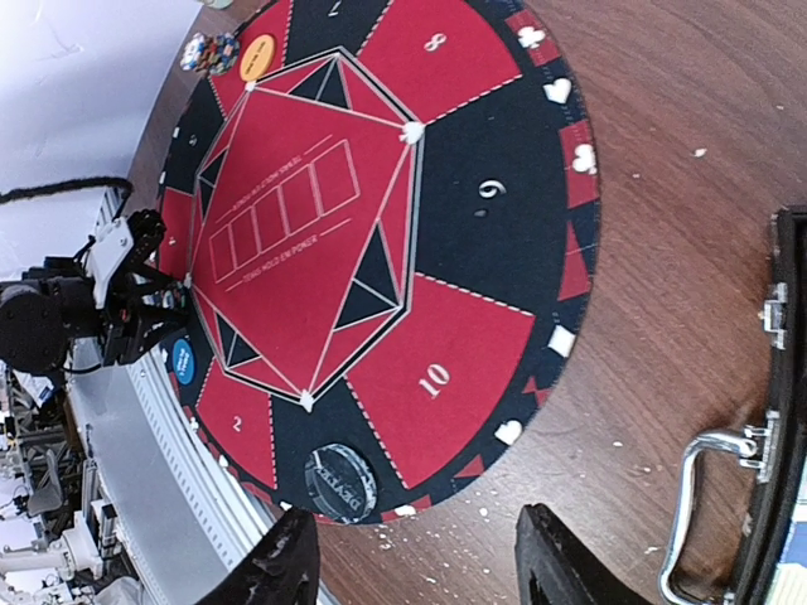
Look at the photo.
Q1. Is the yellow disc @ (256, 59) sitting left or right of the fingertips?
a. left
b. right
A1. a.

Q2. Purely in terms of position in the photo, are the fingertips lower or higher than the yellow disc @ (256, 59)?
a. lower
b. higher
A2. a.

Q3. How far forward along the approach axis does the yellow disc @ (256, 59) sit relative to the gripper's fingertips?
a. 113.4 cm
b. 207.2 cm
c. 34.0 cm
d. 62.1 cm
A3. c.

